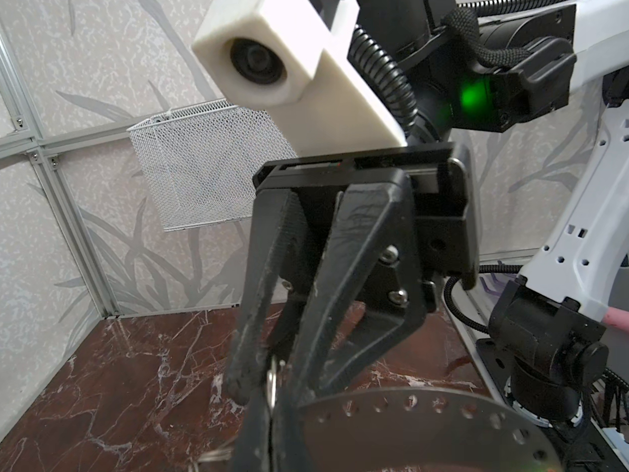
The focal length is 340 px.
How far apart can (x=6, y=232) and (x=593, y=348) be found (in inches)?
33.26

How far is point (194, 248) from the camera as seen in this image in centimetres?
72.7

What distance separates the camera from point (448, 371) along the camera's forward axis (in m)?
0.503

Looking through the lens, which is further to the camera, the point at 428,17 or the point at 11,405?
the point at 11,405

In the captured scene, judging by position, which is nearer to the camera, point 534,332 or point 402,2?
point 402,2

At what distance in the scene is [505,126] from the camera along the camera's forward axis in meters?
0.212

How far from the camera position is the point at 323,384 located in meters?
0.118

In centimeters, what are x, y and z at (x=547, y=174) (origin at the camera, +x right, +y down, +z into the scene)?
(41.2, -10.5, 65.8)

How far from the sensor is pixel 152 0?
0.526 metres

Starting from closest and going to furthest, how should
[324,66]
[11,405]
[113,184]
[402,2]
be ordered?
[324,66] < [402,2] < [11,405] < [113,184]

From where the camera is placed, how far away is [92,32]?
1.776ft

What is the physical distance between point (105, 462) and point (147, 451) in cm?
5.7

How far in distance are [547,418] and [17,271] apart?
2.697 ft

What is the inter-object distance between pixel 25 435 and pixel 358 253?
650 mm

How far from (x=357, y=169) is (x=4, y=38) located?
76.3 cm

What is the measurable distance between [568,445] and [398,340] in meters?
0.372

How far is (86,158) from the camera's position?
0.634 metres

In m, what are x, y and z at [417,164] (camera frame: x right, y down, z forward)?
(0.040, -0.027, 0.140)

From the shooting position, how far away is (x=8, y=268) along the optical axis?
552 millimetres

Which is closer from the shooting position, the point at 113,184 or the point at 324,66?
the point at 324,66

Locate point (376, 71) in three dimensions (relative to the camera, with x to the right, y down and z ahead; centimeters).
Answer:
(2.4, -6.2, 13.8)

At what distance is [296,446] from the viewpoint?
0.073 m

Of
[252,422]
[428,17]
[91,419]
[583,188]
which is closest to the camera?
[252,422]
